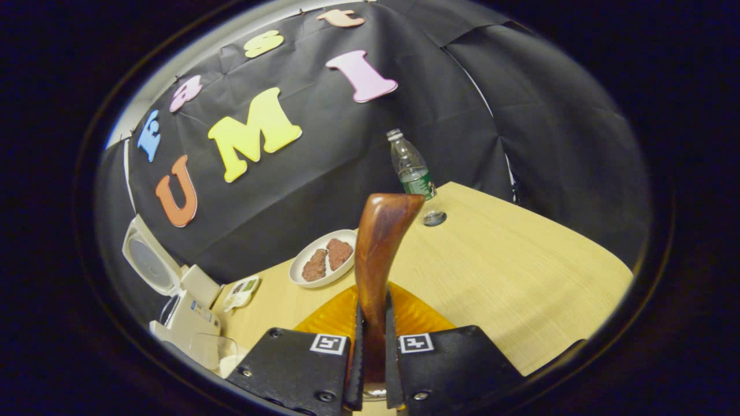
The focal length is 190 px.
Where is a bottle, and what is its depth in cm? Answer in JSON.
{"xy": [409, 167], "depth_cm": 34.0}
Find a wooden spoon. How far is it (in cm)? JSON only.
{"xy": [378, 248], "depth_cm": 8.4}
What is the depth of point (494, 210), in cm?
31.4
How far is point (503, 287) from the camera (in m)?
0.167
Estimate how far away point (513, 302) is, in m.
0.139
